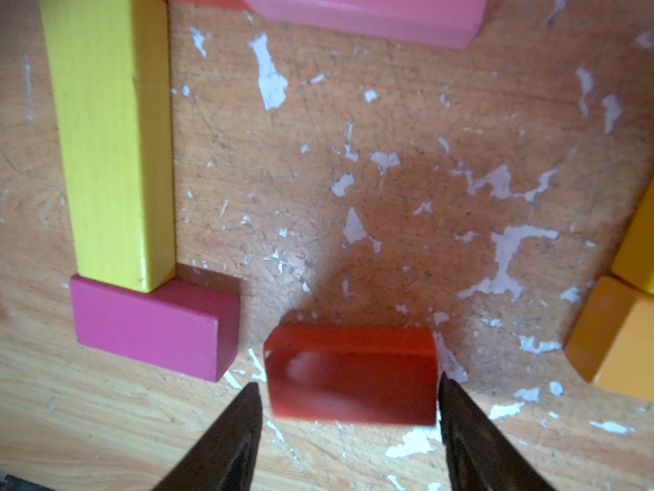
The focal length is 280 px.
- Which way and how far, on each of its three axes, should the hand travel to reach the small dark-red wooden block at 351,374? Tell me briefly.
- It needs 0 millimetres left, 9 millimetres up and 2 millimetres forward.
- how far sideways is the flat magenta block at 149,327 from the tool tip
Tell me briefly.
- It's 76 millimetres left.
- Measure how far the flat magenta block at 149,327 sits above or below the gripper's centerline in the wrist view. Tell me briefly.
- Just 15 millimetres up.
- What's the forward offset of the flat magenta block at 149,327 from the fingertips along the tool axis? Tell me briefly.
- The flat magenta block at 149,327 is 15 millimetres ahead.
